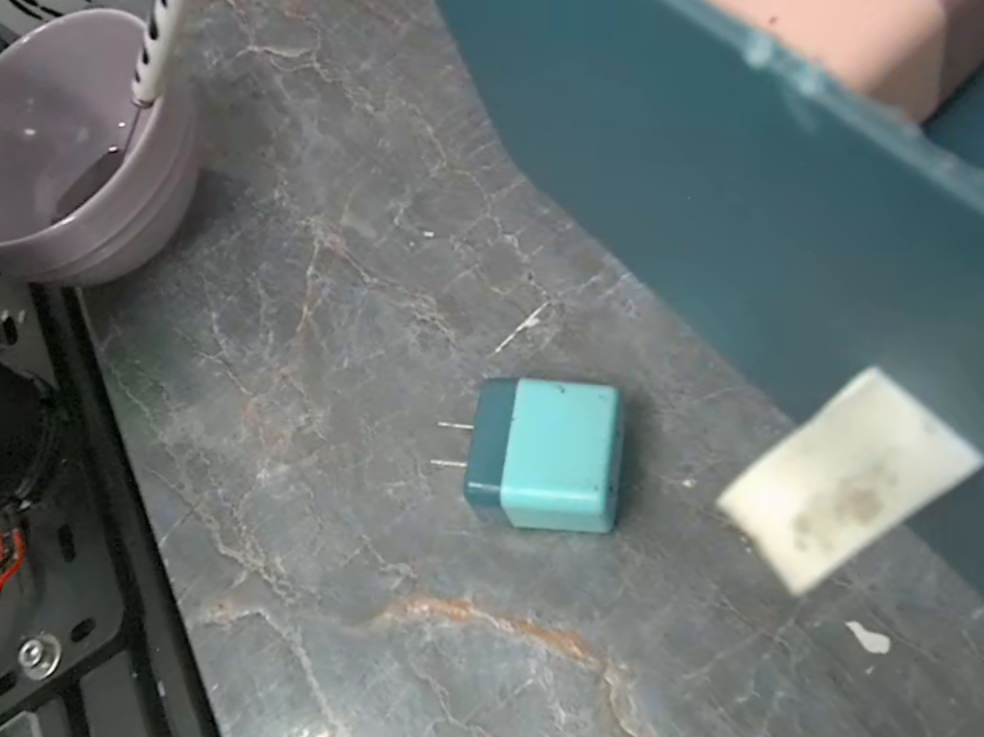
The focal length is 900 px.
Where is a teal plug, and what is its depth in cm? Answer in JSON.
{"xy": [546, 429], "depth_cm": 27.8}
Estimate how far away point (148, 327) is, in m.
0.39
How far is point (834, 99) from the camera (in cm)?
7.6
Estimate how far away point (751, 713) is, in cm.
25.2
